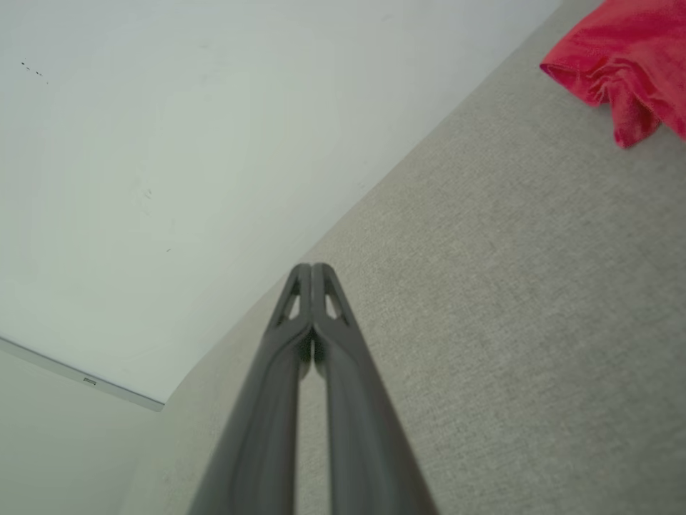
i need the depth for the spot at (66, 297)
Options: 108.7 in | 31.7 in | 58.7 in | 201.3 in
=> 31.7 in
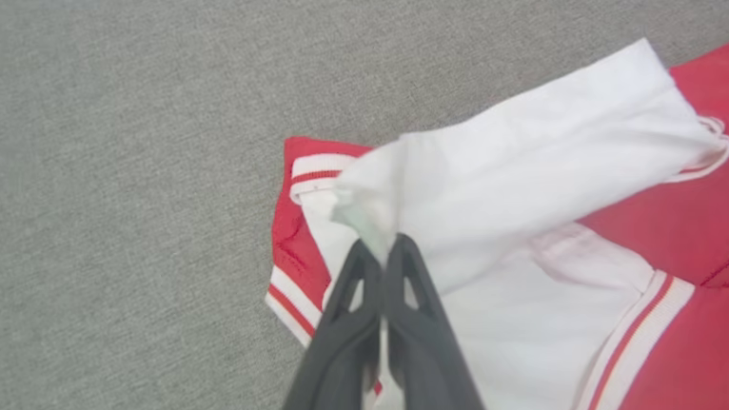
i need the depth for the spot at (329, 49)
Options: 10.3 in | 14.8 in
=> 10.3 in
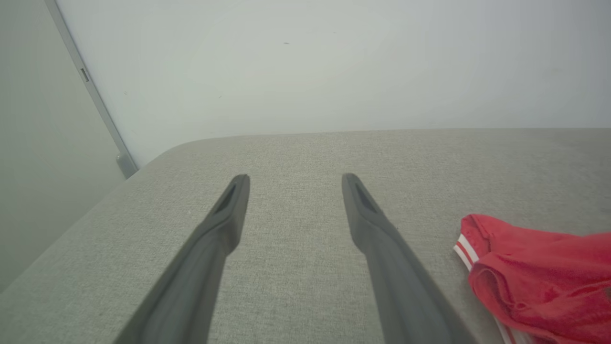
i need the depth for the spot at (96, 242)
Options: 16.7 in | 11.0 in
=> 11.0 in
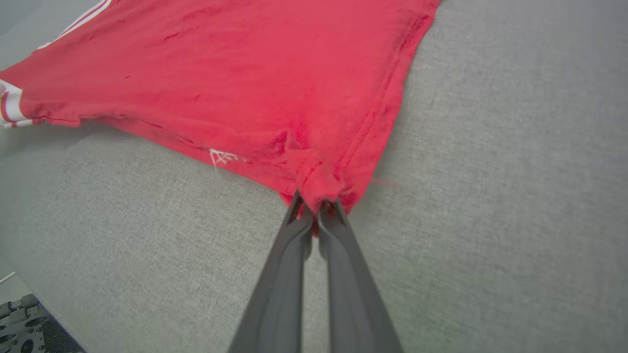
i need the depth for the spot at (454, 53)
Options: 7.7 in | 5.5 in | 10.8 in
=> 7.7 in
